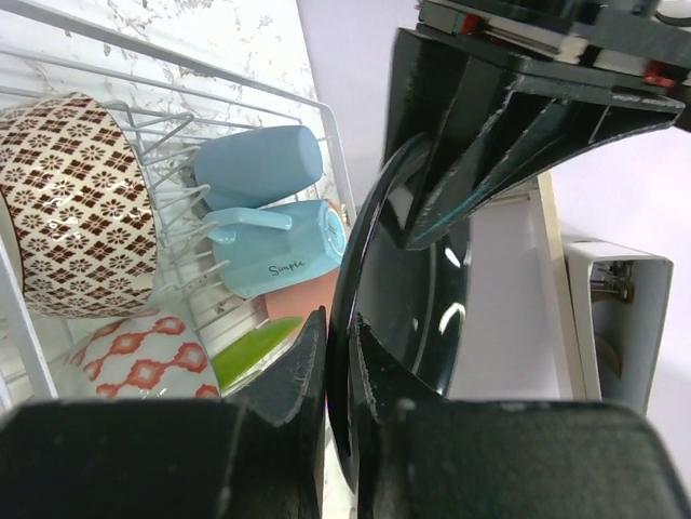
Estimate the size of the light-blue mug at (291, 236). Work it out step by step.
Real size ≈ 12.4 cm
Opposite edges: (215, 258), (342, 223)
Size in pixels = √((342 − 215)² + (258 − 223)²) = 132 px
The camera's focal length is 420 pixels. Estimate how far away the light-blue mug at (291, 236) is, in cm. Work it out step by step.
Distance from the camera = focal length × real size ÷ size in pixels = 420 × 12.4 ÷ 132 = 39.5 cm
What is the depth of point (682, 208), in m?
0.646
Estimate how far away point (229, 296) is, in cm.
44.6
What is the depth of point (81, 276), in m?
0.180
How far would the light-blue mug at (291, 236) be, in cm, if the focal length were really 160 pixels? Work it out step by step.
Distance from the camera = focal length × real size ÷ size in pixels = 160 × 12.4 ÷ 132 = 15.0 cm
